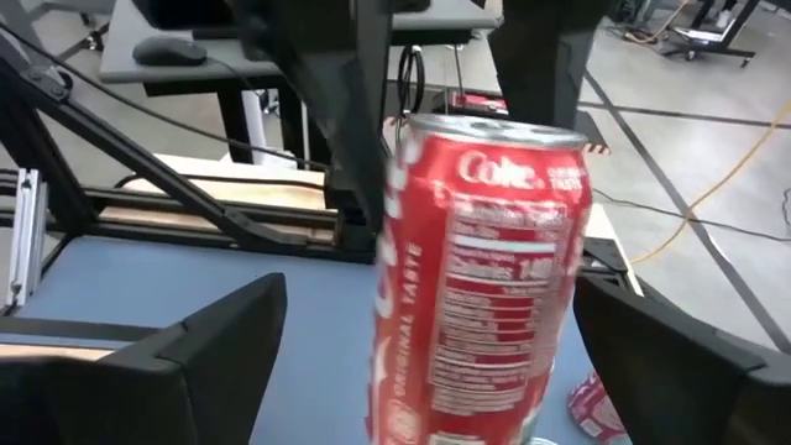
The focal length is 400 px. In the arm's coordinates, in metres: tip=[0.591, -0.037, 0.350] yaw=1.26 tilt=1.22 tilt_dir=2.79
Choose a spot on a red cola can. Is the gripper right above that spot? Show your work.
Red cola can: at (487, 195)
Going straight down, the gripper lands at: (438, 294)
Offset right in the image ≈ 0.008 m
Offset up in the image ≈ 0.010 m
Image right, in the arm's axes = (cos(yaw), sin(yaw)) = (cos(1.26), sin(1.26)) = (0.306, 0.952)
Image up, in the arm's axes = (-sin(yaw), cos(yaw)) = (-0.952, 0.306)
Move = offset right · image right + offset up · image up = 0.008 · (0.306, 0.952) + 0.010 · (-0.952, 0.306) = (-0.007, 0.011) m
Target = tip + move = (0.591, -0.037) + (-0.007, 0.011) = (0.584, -0.026) m
Length of the move = √((-0.007)² + 0.011²) = 0.013 m
Lined up (within 0.02 m)? 0.013 < 0.02, so yes
